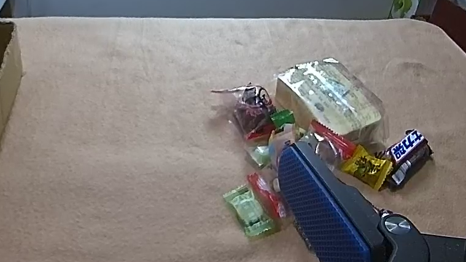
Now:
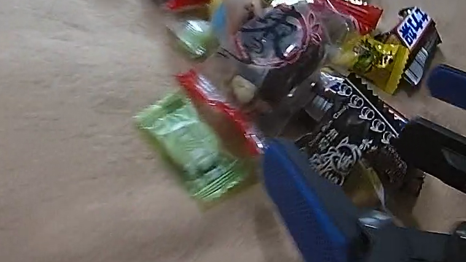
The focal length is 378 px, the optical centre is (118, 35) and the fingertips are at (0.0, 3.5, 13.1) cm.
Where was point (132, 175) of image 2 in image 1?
[219, 223]
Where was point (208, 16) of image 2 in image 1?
[267, 144]
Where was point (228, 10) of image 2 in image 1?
[276, 144]
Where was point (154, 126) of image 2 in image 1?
[232, 200]
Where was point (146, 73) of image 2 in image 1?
[232, 174]
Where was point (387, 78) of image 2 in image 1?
[375, 180]
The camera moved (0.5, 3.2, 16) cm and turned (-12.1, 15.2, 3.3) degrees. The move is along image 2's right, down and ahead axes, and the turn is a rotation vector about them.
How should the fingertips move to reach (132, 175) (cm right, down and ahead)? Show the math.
Match in image 1: (219, 223)
Lens distortion: too large to triangulate
Estimated depth ~ 13.2 cm
Right of the camera ~ 0.5 cm
Down from the camera ~ 5.1 cm
Offset = (right, down, depth) - fingertips = (0.5, 5.1, 13.2) - (0.0, 3.5, 13.1) = (0.5, 1.6, 0.1) cm
Between the fingers? maybe
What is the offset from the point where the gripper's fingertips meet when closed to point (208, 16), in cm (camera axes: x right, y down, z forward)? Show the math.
Match in image 1: (267, 144)
Lens distortion: too large to triangulate
Estimated depth ~ 19.1 cm
Right of the camera = (x - centre x) * depth / focal length = (208 - 118) * 19.1 / 378 = 4.5 cm
Down from the camera = (y - centre y) * depth / focal length = (16 - 35) * 19.1 / 378 = -1.0 cm
Offset = (right, down, depth) - fingertips = (4.5, -1.0, 19.1) - (0.0, 3.5, 13.1) = (4.5, -4.5, 6.0) cm
Between the fingers? no
